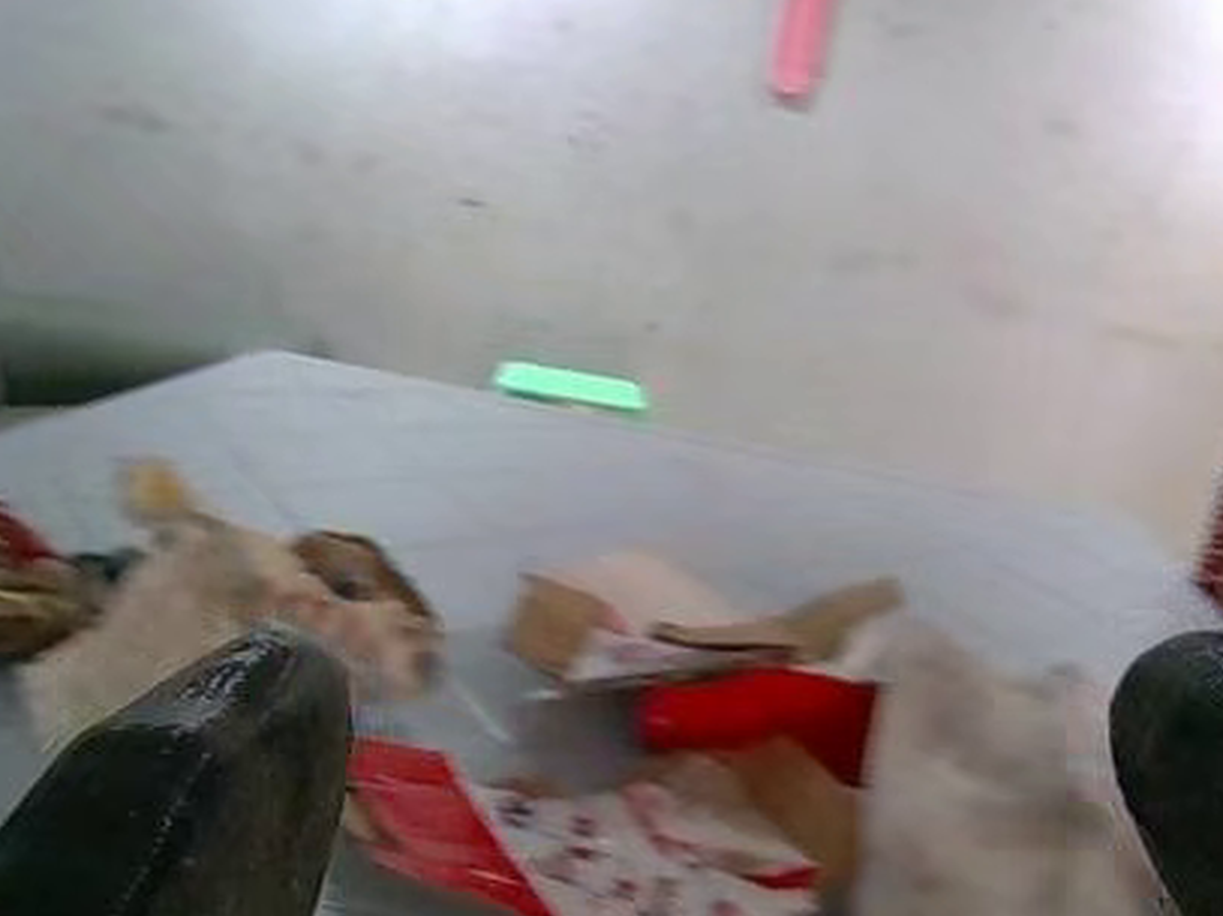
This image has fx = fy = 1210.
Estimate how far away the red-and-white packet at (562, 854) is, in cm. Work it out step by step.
Actual size ~ 14.5 cm
Edge pixels: (374, 826), (816, 893)
Size in pixels = sqrt((816 - 374)**2 + (893 - 826)**2) = 447 px
Distance = focal length * actual size / size in pixels = 1210 * 14.5 / 447 = 39.3 cm
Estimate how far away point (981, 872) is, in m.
0.391
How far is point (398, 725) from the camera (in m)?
0.470
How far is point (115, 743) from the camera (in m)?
0.074
